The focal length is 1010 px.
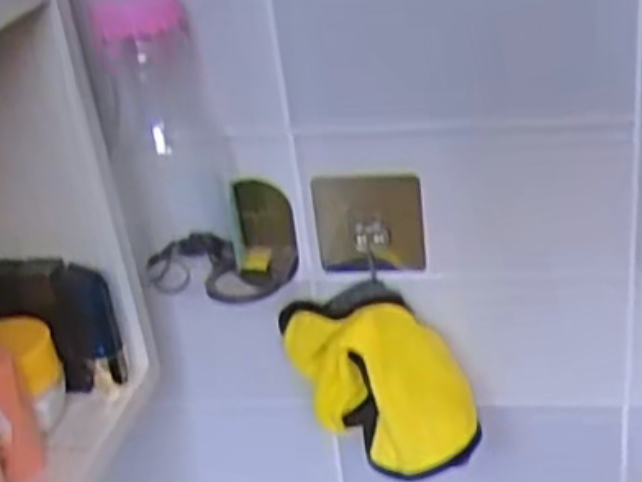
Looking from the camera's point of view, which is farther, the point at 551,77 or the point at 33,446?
the point at 551,77

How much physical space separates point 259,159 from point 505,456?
282 mm

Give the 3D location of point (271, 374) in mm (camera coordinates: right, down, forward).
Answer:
(-36, 97, 737)

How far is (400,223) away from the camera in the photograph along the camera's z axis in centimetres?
66.3

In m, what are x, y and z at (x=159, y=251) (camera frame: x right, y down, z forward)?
(-0.104, 0.007, 0.662)

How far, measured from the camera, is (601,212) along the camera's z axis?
63.7cm

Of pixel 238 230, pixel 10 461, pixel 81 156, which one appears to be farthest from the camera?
pixel 238 230

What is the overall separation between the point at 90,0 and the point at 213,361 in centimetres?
28.6

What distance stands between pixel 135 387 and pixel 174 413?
13.5 centimetres

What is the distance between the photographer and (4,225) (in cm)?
60.5

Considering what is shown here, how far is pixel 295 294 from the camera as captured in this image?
2.242ft

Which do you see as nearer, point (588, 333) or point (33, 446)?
point (33, 446)

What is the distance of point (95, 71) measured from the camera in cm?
56.6

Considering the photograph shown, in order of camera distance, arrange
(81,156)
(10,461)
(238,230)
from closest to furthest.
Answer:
(10,461) → (81,156) → (238,230)

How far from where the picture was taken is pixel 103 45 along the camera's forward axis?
55.8cm

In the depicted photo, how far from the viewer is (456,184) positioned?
643 mm

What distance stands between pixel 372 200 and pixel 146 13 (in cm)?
19.3

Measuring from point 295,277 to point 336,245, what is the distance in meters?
0.036

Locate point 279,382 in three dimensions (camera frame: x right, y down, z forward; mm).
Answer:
(-31, 104, 743)

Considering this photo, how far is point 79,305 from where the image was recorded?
0.598 m

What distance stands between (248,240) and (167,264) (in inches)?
2.20

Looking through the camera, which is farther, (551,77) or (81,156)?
(551,77)

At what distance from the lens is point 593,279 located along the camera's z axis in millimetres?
660
